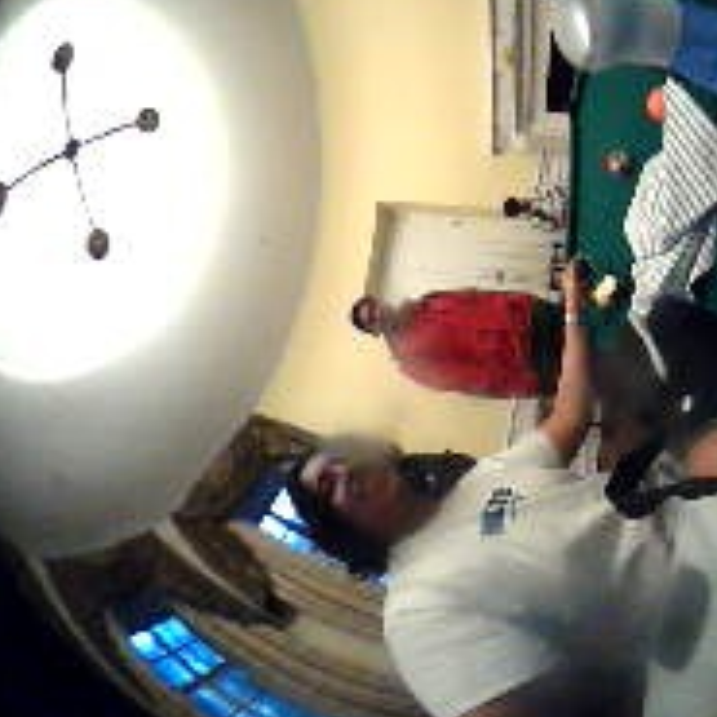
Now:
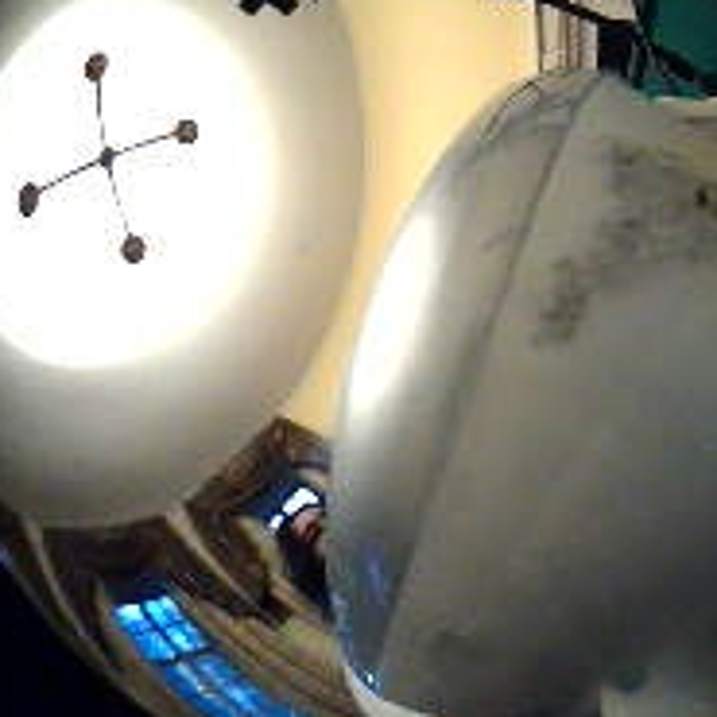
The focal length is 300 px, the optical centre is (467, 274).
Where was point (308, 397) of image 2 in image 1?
[281, 393]
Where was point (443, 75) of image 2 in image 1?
[399, 62]
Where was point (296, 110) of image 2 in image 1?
[252, 101]
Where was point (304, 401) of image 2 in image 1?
[278, 396]
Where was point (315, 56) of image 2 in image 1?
[270, 47]
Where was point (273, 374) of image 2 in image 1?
[244, 372]
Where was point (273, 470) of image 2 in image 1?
[255, 470]
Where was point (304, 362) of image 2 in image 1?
[273, 359]
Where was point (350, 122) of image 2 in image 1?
[306, 112]
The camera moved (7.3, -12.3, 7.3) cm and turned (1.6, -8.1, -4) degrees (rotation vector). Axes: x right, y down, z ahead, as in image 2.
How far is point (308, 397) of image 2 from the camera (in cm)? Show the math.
Match in image 1: (281, 393)
Lens distortion: too large to triangulate
Depth ≈ 295.3 cm
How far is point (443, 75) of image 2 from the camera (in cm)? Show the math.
Match in image 1: (399, 62)
Lens distortion: too large to triangulate
Depth ≈ 264.1 cm
